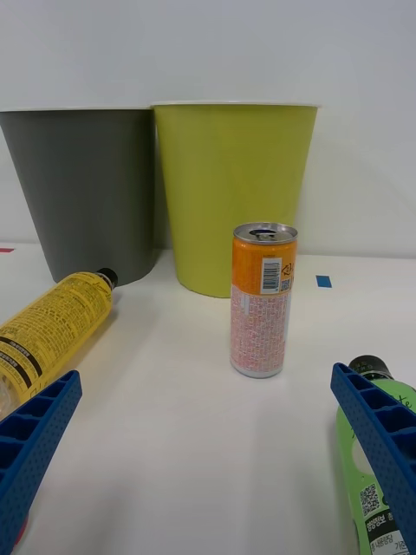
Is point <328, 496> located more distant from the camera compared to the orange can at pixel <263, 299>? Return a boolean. false
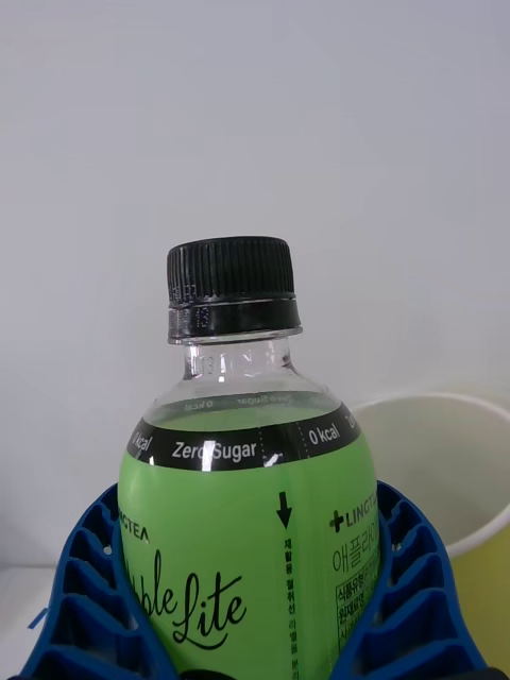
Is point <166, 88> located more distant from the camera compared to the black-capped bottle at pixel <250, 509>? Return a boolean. true
